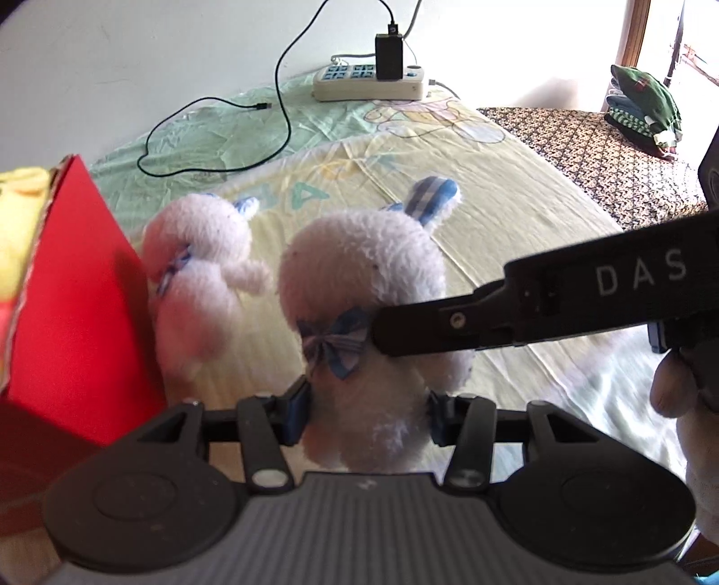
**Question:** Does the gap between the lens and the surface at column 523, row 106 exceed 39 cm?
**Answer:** Yes.

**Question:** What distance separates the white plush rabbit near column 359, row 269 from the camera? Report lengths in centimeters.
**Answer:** Approximately 10.7 cm.

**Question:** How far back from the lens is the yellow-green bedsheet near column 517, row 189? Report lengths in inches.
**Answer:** Approximately 11.2 in.

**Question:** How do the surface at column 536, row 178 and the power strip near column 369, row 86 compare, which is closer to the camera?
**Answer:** The surface at column 536, row 178.

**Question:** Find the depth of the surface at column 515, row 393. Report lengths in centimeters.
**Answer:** Approximately 17.6 cm.

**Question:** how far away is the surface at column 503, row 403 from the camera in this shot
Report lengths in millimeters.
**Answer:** Approximately 173 mm.

